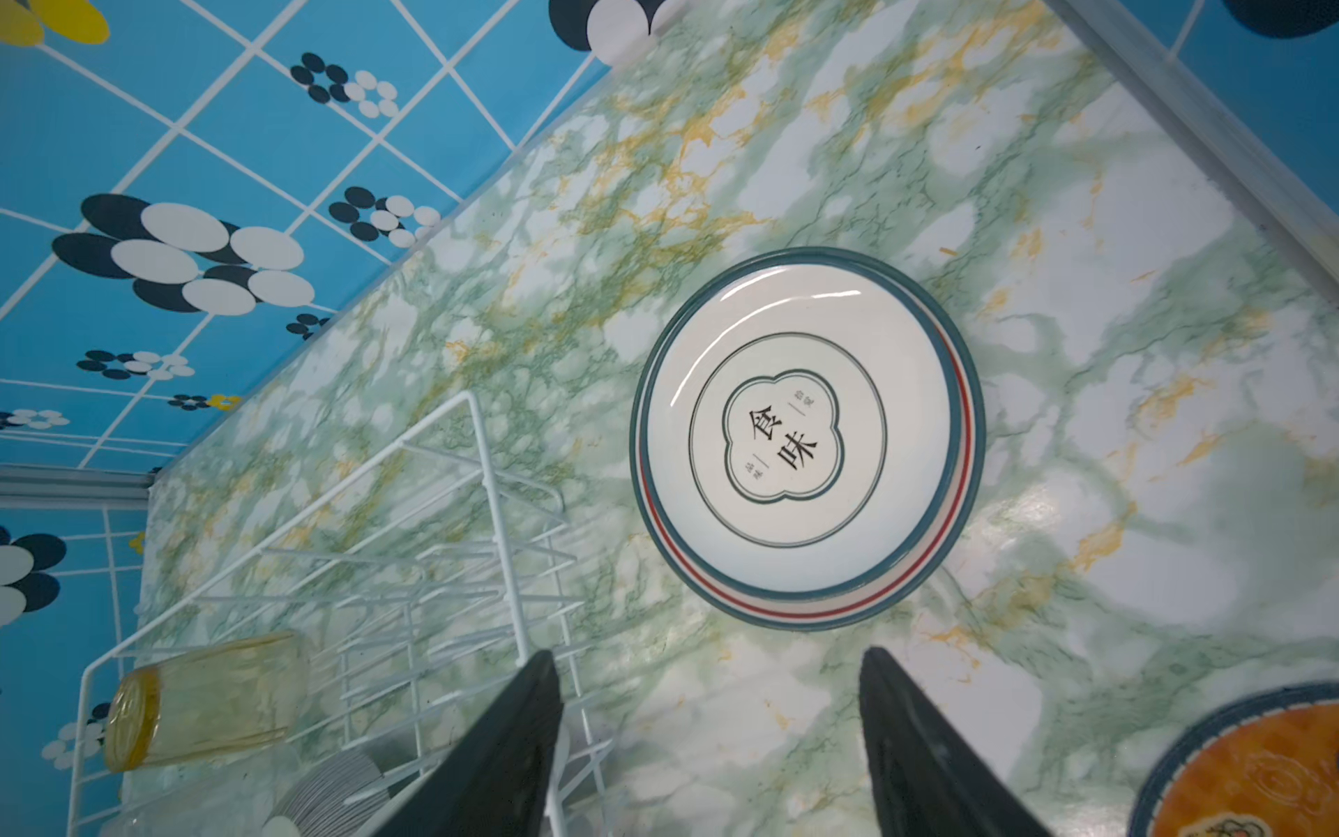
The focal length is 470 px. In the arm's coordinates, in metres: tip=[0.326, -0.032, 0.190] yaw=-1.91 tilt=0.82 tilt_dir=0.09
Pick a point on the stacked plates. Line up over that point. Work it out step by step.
Stacked plates: pixel (805, 435)
Going straight down, the gripper lands at: (830, 593)
Offset right in the image ≈ -0.011 m
Offset up in the image ≈ 0.078 m
Image right, in the arm's axes = (cos(yaw), sin(yaw)) = (cos(-1.91), sin(-1.91)) = (-0.333, -0.943)
Image up, in the arm's axes = (-sin(yaw), cos(yaw)) = (0.943, -0.333)
Move = offset right × image right + offset up × image up = -0.011 × (-0.333, -0.943) + 0.078 × (0.943, -0.333) = (0.077, -0.016) m
Goal = tip + move = (0.326, -0.032) + (0.077, -0.016) = (0.403, -0.048) m
Distance to move = √(0.077² + (-0.016)²) = 0.079 m
Already lined up (within 0.02 m)? 0.079 ≥ 0.02, so no
